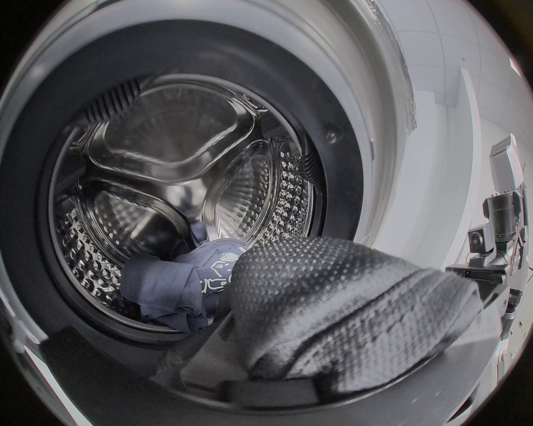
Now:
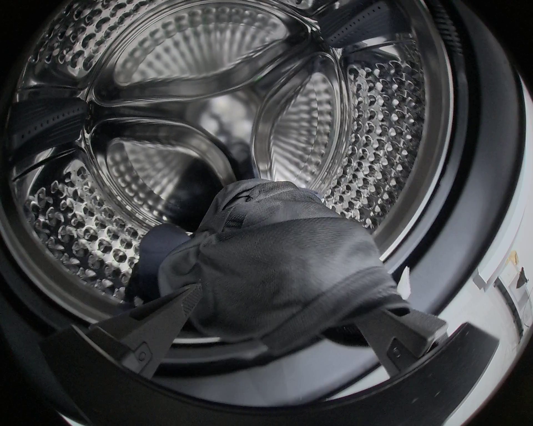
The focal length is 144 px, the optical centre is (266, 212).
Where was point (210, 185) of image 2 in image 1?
[171, 235]
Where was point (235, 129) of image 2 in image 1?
[192, 201]
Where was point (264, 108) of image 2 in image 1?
[210, 188]
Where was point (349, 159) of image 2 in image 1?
[271, 218]
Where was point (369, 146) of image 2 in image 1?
[283, 211]
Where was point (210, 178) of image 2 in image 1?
[171, 231]
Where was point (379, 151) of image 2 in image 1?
[288, 215]
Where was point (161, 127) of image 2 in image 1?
[137, 194]
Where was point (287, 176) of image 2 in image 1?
[226, 229]
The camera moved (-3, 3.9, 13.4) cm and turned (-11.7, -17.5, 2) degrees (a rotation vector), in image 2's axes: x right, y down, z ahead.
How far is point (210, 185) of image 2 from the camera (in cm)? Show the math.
In image 1: (171, 235)
Lens distortion: too large to triangulate
Depth ≈ 23.8 cm
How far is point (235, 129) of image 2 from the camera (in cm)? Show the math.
In image 1: (192, 201)
Lens distortion: too large to triangulate
Depth ≈ 19.6 cm
